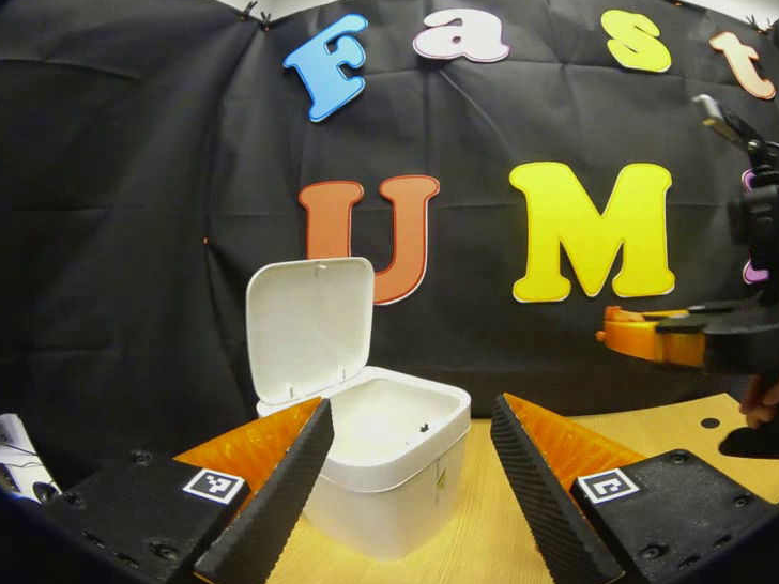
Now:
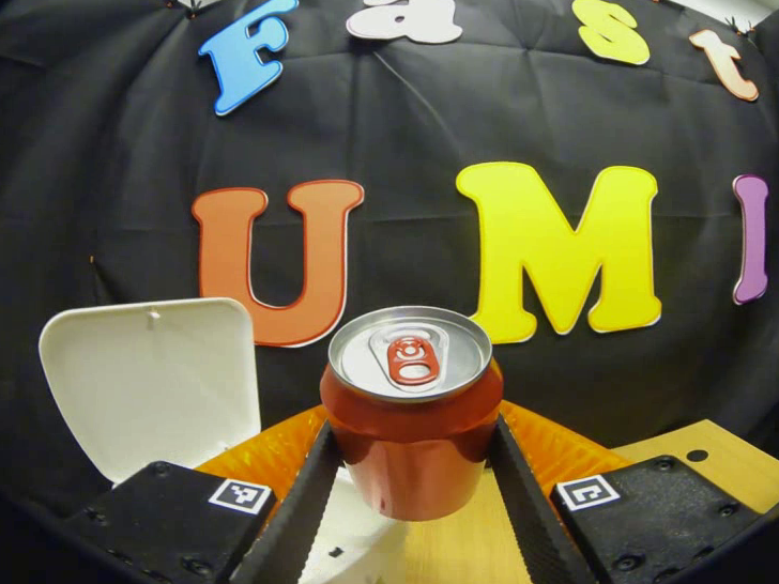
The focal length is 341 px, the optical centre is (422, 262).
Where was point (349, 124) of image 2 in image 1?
[425, 132]
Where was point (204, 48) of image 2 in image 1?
[289, 61]
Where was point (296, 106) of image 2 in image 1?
[379, 114]
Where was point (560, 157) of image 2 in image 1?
[590, 157]
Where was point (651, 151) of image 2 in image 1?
[668, 150]
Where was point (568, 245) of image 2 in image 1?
[596, 226]
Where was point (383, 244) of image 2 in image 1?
[455, 225]
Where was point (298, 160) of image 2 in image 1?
[385, 159]
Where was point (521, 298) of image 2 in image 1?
[559, 267]
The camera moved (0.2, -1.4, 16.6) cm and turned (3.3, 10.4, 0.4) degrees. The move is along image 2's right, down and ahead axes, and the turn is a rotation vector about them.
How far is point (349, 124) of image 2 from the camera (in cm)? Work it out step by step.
Match in image 1: (425, 132)
Lens distortion: too large to triangulate
Depth by eye ≈ 50.8 cm
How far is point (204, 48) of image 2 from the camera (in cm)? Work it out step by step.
Match in image 1: (289, 61)
Lens distortion: too large to triangulate
Depth by eye ≈ 52.7 cm
